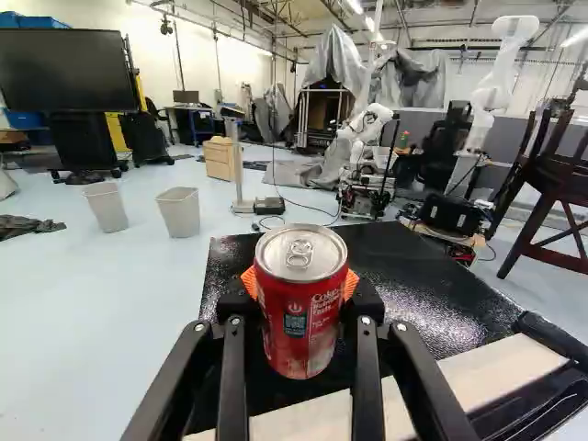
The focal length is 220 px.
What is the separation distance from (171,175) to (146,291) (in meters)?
2.924

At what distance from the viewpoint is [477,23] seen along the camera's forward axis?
5261 millimetres

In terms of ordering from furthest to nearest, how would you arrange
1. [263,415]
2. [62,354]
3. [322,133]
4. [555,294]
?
[322,133]
[555,294]
[62,354]
[263,415]

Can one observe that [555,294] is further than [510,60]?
Yes

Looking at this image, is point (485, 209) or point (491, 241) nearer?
point (485, 209)

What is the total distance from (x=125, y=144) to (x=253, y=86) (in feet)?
15.221

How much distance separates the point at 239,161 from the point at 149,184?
1.868m

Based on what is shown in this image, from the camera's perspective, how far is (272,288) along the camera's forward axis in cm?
10.9

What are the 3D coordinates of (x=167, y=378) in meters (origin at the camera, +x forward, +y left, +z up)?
(0.094, 0.059, -0.064)

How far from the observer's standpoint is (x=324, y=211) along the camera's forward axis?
268.7 cm

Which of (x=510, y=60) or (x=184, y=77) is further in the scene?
(x=184, y=77)

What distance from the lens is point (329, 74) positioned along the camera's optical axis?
4.256 metres

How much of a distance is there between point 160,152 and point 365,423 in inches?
202.42

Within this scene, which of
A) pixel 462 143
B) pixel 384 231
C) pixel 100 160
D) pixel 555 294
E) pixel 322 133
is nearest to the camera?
pixel 384 231

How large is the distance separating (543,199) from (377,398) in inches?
79.82

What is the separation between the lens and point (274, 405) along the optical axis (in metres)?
0.214

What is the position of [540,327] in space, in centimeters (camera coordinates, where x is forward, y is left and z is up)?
(28.4, -31.7, -13.1)

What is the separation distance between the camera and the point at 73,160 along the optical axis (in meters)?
3.114

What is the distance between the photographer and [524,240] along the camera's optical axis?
1488 mm

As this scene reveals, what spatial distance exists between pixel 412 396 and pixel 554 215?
376.7 cm

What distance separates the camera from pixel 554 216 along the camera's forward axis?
249.8 centimetres

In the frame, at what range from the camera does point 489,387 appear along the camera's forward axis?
0.746 ft

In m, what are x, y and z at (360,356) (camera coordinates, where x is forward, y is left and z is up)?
(0.106, -0.028, -0.061)
